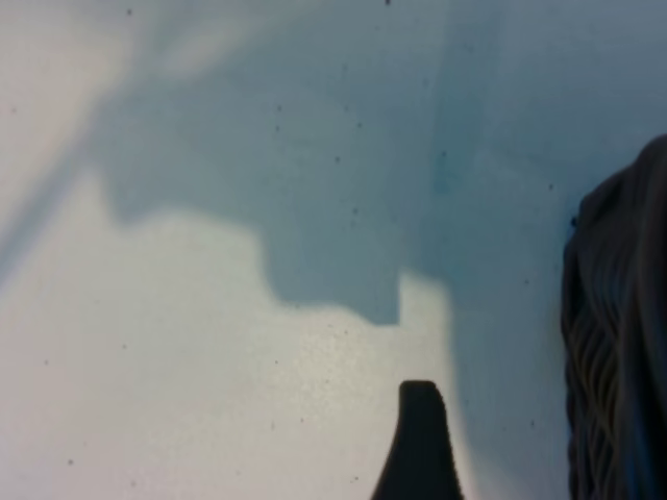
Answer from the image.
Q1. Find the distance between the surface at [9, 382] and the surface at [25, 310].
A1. 2.2 cm

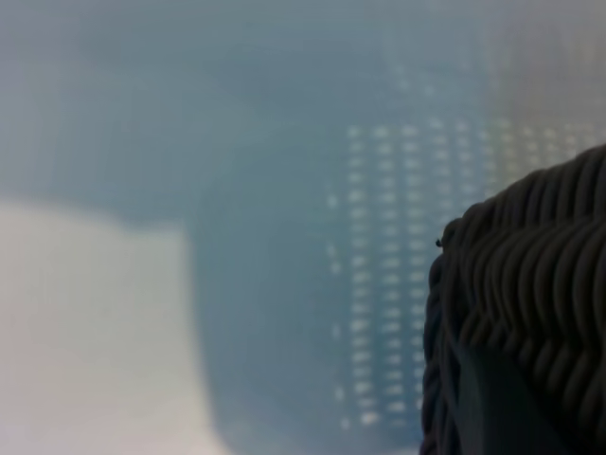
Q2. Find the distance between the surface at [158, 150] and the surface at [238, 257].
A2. 4.4 cm

